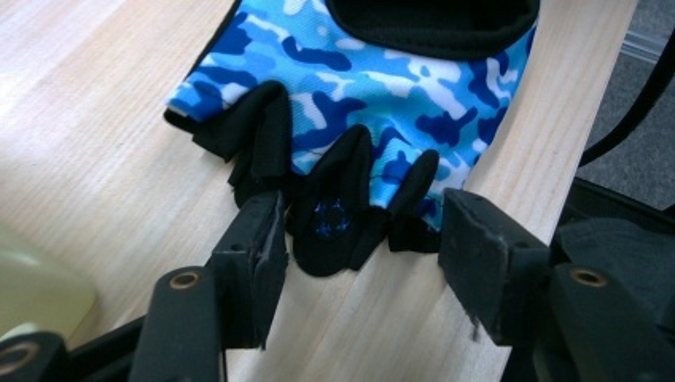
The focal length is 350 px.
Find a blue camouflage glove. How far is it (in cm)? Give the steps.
Location: (316, 67)
Opposite edges: (195, 136), (492, 136)
Apparent size = 492 - 195 = 297 px
Real size: about 8.4 cm
Depth = focal length * real size / apparent size = 350 * 8.4 / 297 = 9.9 cm
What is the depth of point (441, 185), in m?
0.094
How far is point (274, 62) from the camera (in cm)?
8.9
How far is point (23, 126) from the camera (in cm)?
12.6
